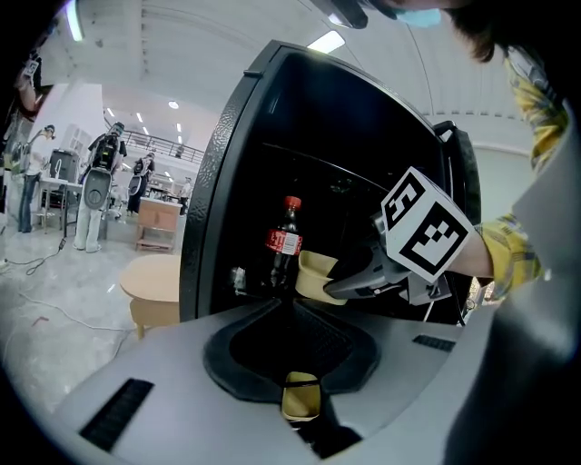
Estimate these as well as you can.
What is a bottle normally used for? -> It is used to hold and pour drinks.
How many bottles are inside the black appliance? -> There is one bottle.
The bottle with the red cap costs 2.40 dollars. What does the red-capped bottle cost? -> 2.40 dollars
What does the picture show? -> A fisheye view shows a gripper with a marker cube reaching toward a bottle with a red cap inside a black cabinet-like appliance, with a large room and people behind.
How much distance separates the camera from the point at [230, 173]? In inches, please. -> Depth: 4.0 inches.
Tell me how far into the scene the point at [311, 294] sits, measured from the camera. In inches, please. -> The depth is 8.2 inches.
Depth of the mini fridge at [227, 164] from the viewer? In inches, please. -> About 3.9 inches from the camera.
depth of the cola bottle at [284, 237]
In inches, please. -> Approximately 8.0 inches.
